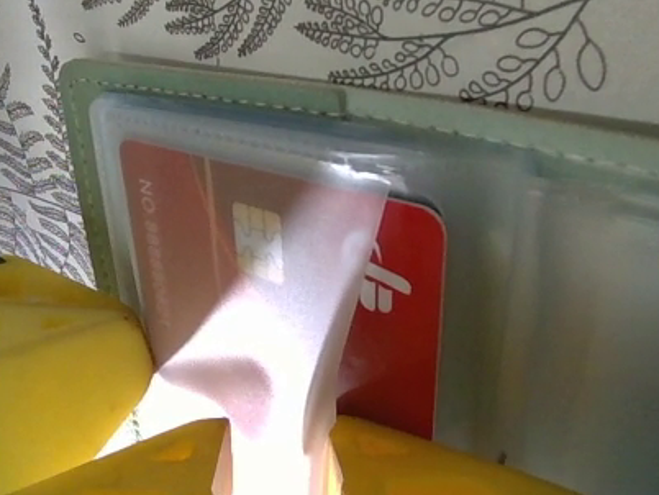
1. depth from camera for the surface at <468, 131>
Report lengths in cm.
7.2 cm
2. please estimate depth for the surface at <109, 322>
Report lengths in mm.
109 mm
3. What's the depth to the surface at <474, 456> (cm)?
8.0 cm
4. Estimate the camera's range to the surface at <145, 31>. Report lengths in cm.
10.2 cm
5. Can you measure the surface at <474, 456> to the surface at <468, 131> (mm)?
39 mm
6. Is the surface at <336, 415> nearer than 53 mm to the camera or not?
no
